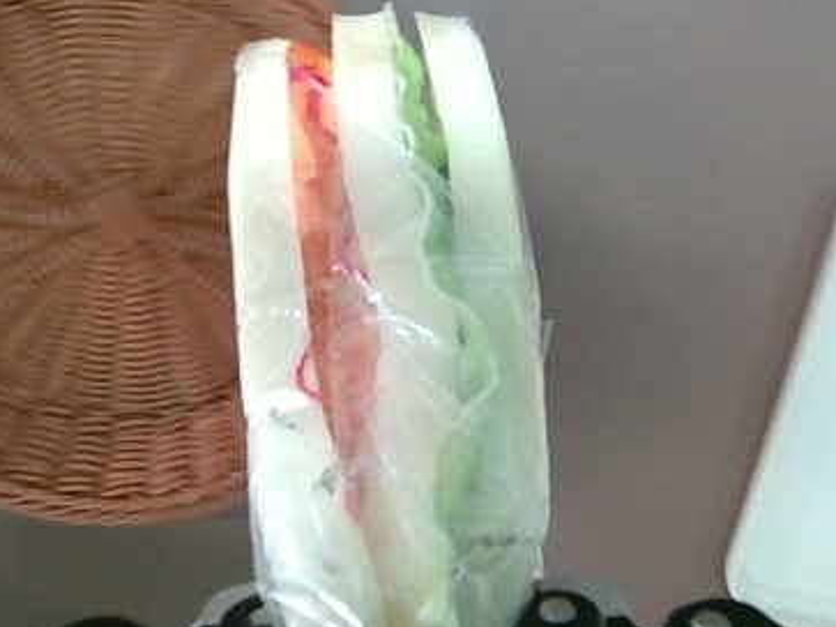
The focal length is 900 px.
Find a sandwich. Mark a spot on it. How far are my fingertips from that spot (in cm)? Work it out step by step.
Where the fingertips would meet: at (410, 495), depth ≈ 16.3 cm
Sandwich: at (390, 406), depth ≈ 12.2 cm
Forward = object depth - fingertip depth = 12.2 - 16.3 = -4.1 cm
Right of the fingertips ≈ 0.0 cm
Down from the fingertips ≈ -2.5 cm
Straight-line distance = √(forward² + right² + down²) = √((-4.1)² + 0.0² + (-2.5)²) = 4.8 cm
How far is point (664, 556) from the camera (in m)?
0.509
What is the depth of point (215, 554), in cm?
49.3
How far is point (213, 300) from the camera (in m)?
0.454
